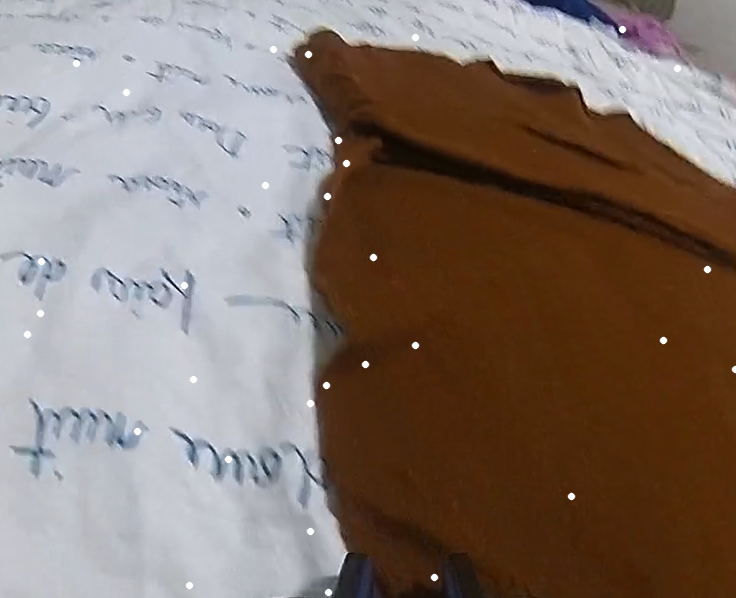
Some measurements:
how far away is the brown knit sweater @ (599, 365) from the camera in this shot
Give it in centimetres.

26.6 centimeters

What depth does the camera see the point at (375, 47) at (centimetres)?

50.6 centimeters

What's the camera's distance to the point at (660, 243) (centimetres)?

39.4 centimeters

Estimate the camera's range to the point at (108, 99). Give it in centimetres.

33.0 centimeters

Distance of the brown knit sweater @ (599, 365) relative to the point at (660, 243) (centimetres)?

16.5 centimeters

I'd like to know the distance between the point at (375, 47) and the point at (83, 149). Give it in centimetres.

28.3 centimeters

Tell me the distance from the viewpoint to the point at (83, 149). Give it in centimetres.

28.6 centimeters

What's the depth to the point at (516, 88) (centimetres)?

55.9 centimeters

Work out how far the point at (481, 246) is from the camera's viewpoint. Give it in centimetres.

31.1 centimeters

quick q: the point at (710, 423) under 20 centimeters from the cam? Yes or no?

No

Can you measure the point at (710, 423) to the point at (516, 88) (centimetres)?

37.9 centimeters

